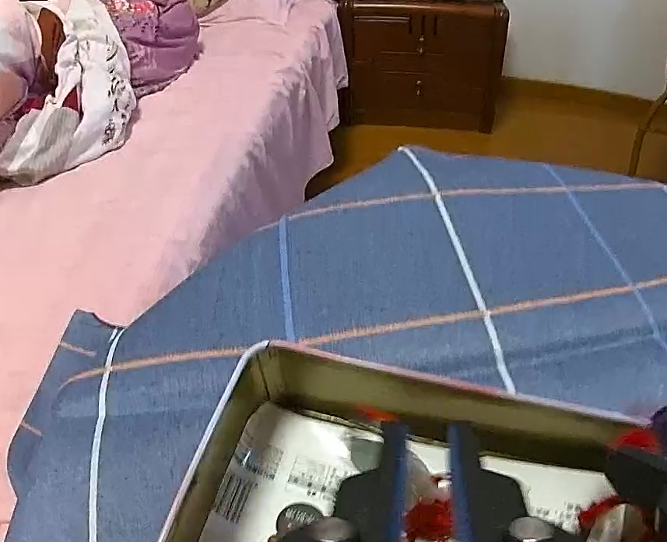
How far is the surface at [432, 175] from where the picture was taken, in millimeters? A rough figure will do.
295 mm
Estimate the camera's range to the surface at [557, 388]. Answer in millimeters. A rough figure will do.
189 mm
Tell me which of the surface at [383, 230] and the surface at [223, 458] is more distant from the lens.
The surface at [383, 230]
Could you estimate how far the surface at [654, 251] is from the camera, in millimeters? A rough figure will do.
242 mm
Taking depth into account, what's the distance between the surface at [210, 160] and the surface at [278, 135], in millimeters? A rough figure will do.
215 mm
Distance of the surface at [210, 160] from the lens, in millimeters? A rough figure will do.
655 mm
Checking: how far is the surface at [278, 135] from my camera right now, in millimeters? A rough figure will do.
839 mm
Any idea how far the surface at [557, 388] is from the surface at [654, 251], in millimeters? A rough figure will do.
127 mm
